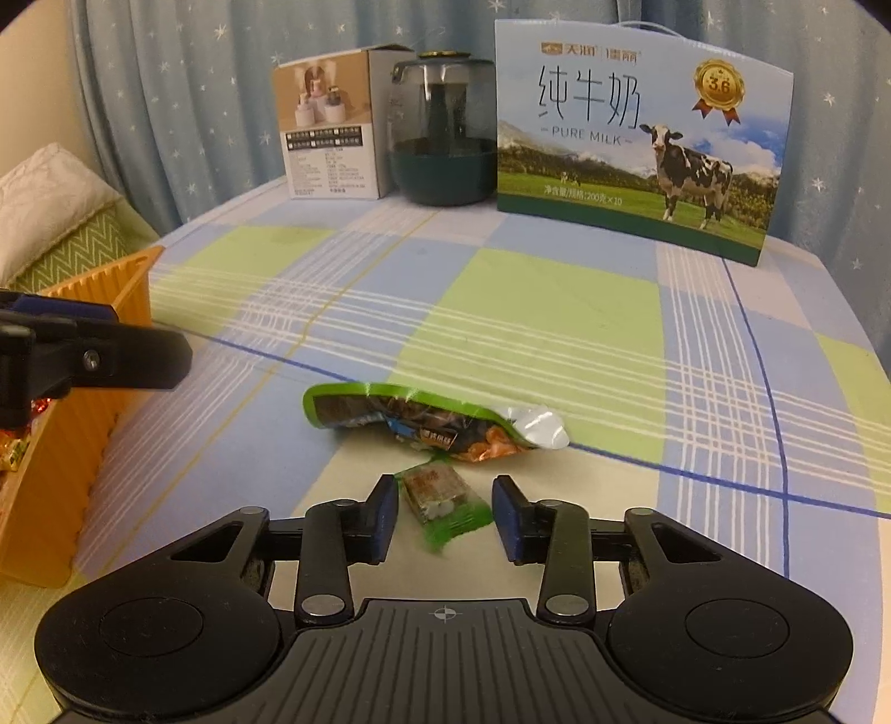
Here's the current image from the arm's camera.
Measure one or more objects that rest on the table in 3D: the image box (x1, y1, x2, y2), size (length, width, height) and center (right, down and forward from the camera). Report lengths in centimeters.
1. green snack wrapper: [395, 459, 493, 552], [3.2, 2.6, 2.0], [-0.1, 5.5, 15.7] cm
2. green snack wrapper: [303, 383, 569, 462], [10.9, 2.4, 3.4], [-0.4, 2.6, 17.9] cm

